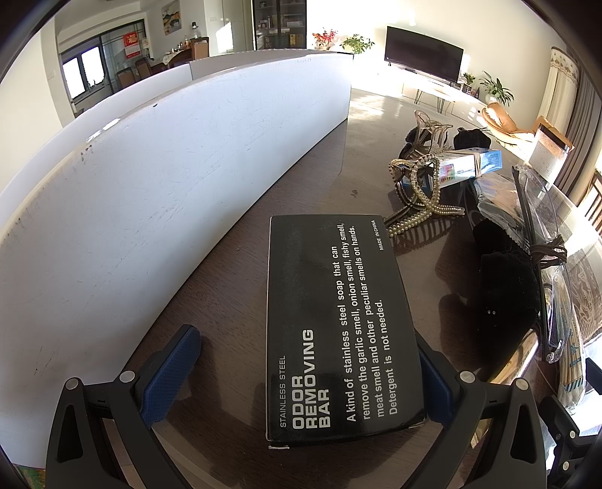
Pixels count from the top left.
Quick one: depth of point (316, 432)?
Its depth is about 60 millimetres.
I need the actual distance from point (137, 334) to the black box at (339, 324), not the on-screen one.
Close to 113 millimetres.
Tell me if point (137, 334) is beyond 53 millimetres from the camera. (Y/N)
Y
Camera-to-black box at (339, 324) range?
About 85 millimetres from the camera.
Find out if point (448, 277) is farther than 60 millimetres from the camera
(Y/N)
Y
